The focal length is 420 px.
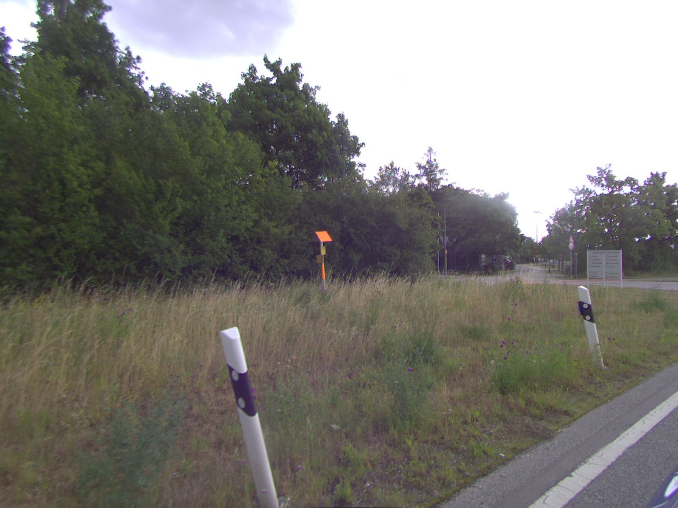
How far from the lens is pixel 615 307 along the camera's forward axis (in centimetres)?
1081

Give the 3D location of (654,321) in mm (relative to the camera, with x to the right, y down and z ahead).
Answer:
(7159, 1485, 9232)

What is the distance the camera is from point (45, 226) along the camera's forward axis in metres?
10.7

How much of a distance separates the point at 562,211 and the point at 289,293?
42152mm

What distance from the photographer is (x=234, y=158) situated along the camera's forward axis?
523 inches

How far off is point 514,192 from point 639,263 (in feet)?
131

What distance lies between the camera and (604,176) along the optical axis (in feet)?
120

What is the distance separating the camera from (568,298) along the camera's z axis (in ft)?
38.9

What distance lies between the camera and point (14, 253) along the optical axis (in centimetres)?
1058

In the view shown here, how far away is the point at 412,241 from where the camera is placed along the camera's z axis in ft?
56.9

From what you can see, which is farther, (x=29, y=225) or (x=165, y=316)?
(x=29, y=225)

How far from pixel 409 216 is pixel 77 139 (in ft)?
38.5

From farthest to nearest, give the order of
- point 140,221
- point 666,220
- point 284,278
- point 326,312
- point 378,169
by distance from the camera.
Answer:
point 378,169, point 666,220, point 284,278, point 140,221, point 326,312

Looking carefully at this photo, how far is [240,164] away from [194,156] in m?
2.21

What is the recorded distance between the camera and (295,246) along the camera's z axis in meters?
14.5

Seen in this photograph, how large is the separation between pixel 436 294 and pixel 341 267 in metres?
5.11

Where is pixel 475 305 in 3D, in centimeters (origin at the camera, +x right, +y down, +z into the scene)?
(326, 117, 986)

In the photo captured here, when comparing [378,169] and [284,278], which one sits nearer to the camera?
[284,278]

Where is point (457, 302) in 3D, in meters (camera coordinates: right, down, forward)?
(2.83, 1.12, 9.87)

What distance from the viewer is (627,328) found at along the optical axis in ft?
27.8

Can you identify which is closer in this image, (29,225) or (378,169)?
(29,225)

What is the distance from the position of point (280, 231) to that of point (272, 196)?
1.25 m

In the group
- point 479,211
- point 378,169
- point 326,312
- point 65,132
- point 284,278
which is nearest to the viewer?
point 326,312
